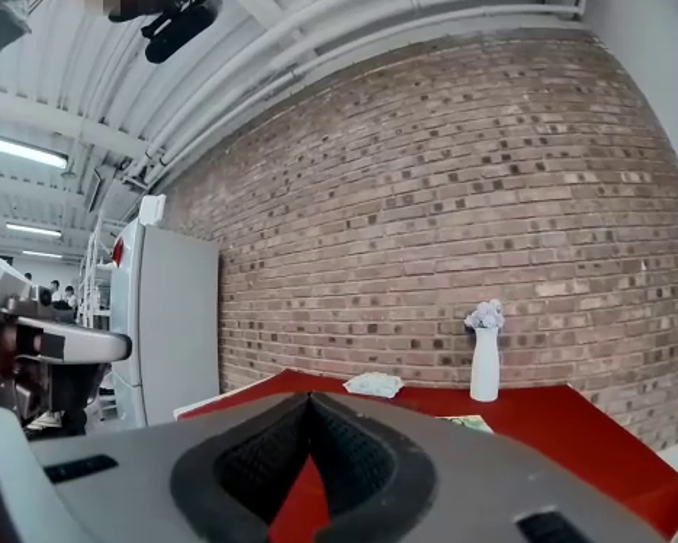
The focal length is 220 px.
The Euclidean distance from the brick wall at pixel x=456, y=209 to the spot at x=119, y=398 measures 1995 mm.
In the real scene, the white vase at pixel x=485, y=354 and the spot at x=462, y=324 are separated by 154 mm, point to point.
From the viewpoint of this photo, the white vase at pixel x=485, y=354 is 624 mm away.
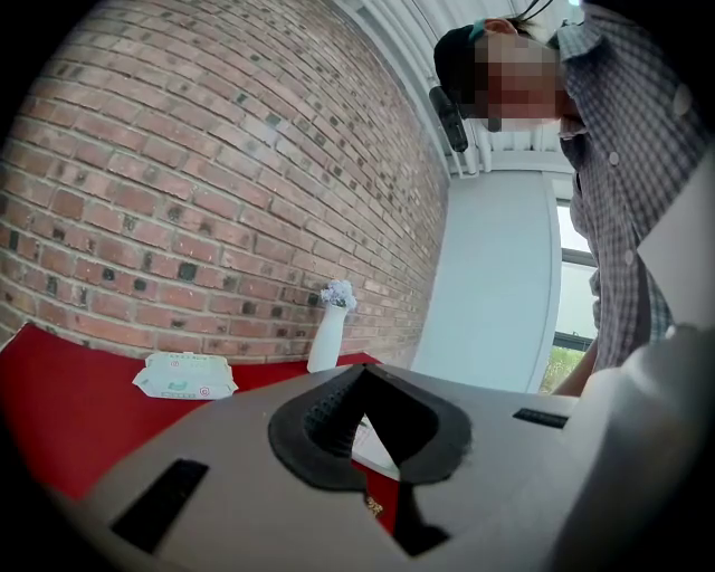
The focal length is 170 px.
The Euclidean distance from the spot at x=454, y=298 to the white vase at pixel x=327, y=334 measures 1376 mm.
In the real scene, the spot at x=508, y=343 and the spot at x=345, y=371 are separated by 1671 mm, point to point.
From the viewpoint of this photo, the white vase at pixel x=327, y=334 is 514 mm away.
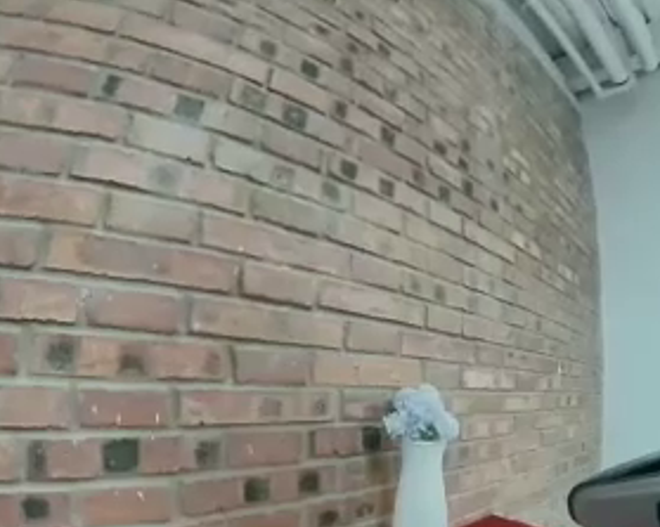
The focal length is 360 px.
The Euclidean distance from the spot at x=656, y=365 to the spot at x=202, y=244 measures 1660 mm.
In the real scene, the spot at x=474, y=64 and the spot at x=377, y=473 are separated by 1165 mm, point to point.
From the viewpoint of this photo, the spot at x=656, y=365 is 1068 mm away.
